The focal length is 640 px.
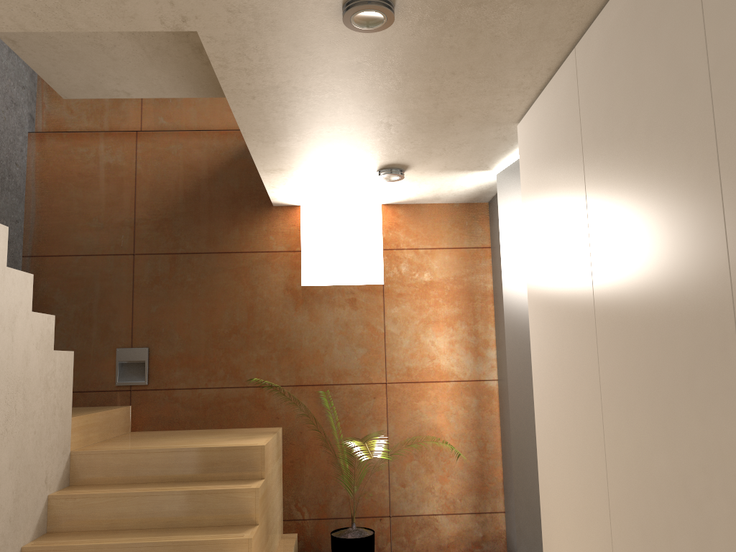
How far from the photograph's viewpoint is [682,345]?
1.68 m

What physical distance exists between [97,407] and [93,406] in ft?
0.26

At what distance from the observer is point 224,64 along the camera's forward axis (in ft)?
8.15

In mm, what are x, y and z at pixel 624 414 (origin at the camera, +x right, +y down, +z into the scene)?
(818, 441, 2029)

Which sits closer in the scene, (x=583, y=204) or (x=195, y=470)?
(x=583, y=204)

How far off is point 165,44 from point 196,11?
2.95ft

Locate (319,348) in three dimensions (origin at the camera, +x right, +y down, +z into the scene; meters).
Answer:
(-0.35, 0.52, 4.58)

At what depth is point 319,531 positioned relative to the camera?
4.41 m

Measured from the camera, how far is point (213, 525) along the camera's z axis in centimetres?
320

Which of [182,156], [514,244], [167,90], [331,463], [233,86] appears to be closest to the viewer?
[233,86]

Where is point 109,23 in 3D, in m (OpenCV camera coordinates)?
(-0.88, -0.86, 2.17)

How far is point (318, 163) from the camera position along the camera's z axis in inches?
147

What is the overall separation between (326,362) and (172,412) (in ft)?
3.71

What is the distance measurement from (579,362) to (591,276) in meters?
0.35

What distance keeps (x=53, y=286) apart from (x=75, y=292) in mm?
159

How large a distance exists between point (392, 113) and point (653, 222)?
1.52 metres

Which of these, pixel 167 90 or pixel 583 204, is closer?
pixel 583 204

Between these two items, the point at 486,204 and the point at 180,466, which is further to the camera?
the point at 486,204

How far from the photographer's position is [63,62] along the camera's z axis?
10.1 ft

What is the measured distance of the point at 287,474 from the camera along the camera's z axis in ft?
14.6

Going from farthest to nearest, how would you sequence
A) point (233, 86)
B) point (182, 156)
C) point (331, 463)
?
point (182, 156)
point (331, 463)
point (233, 86)

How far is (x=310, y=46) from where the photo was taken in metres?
2.36

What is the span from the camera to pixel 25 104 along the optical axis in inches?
184
